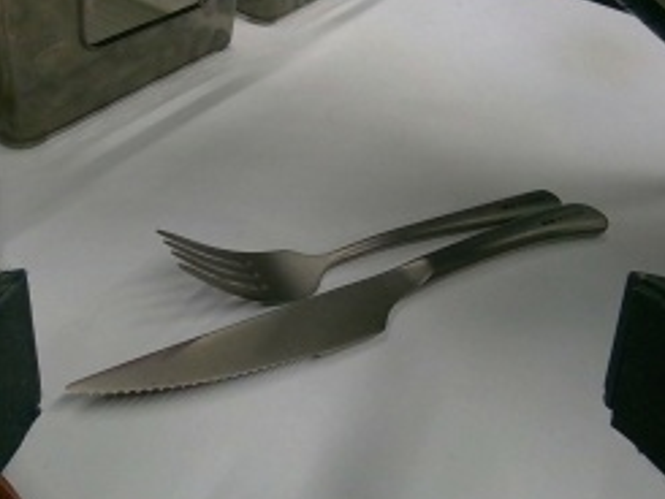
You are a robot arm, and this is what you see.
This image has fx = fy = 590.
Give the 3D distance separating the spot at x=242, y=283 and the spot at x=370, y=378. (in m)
roughly 0.050 m
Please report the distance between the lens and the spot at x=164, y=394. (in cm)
roughly 16.1 cm
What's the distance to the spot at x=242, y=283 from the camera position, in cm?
roughly 19.1 cm
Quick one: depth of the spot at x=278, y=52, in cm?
roughly 33.0 cm
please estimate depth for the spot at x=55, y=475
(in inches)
roughly 5.4 in
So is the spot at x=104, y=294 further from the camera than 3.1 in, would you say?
yes
